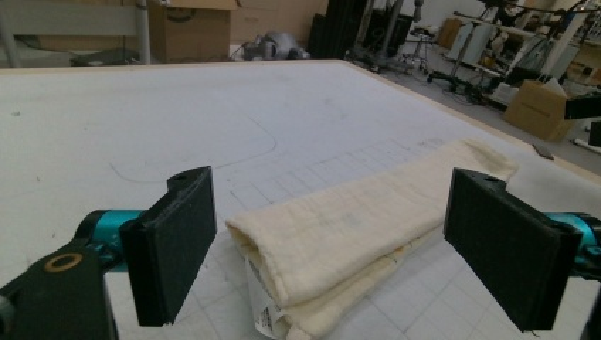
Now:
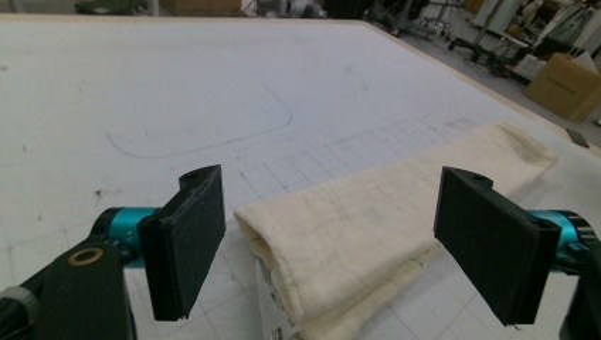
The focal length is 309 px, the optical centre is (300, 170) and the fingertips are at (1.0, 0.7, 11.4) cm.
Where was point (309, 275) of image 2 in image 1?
[293, 268]
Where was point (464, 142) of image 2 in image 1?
[433, 157]
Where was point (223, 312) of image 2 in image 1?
[218, 307]
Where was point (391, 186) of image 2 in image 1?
[366, 196]
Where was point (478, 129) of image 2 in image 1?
[445, 146]
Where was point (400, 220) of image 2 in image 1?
[374, 223]
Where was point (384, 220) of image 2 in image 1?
[360, 223]
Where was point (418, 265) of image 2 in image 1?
[393, 262]
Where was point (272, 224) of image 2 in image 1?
[259, 227]
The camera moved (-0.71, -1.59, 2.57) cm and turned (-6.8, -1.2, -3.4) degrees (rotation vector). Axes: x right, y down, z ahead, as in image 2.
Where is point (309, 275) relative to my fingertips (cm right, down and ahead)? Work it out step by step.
Match in image 1: (293, 268)
Lens distortion: small
Corrected for the turn = (293, 268) rotated by (6.8, 1.2, 3.4) degrees = (295, 229)
Disparity in y = 229 - 275 = -46 px
Pixels from centre = 229 - 170 = 59 px
Depth = (focal length * move down - pixels from centre * move ahead) / disparity = (309 * (-1.59) - 59 * 2.57) / (-46) = (-491.31 - 151.63) / (-46) = -642.94 / (-46) = 14.0 cm
Right of the camera = (x - centre x) * depth / focal length = (309 - 300) * 14.0 / 309 = 0.4 cm
Down from the camera = (y - centre y) * depth / focal length = (275 - 170) * 14.0 / 309 = 4.8 cm
From the fingertips = (right, down, depth) - fingertips = (0.4, 4.8, 14.0) - (1.0, 0.7, 11.4) = (-0.6, 4.1, 2.6) cm
If I closed now, would that point be between the fingertips? no
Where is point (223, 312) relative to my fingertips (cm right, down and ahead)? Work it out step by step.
Match in image 1: (218, 307)
Lens distortion: small
Corrected for the turn = (218, 307) rotated by (6.8, 1.2, 3.4) degrees = (222, 260)
Disparity in y = 260 - 312 = -52 px
Pixels from centre = 260 - 170 = 90 px
Depth = (focal length * move down - pixels from centre * move ahead) / disparity = (309 * (-1.59) - 90 * 2.57) / (-52) = (-491.31 - 231.3) / (-52) = -722.61 / (-52) = 13.9 cm
Right of the camera = (x - centre x) * depth / focal length = (223 - 300) * 13.9 / 309 = -3.5 cm
Down from the camera = (y - centre y) * depth / focal length = (312 - 170) * 13.9 / 309 = 6.4 cm
From the fingertips = (right, down, depth) - fingertips = (-3.5, 6.4, 13.9) - (1.0, 0.7, 11.4) = (-4.5, 5.7, 2.5) cm
If I closed now, would that point be between the fingertips? no
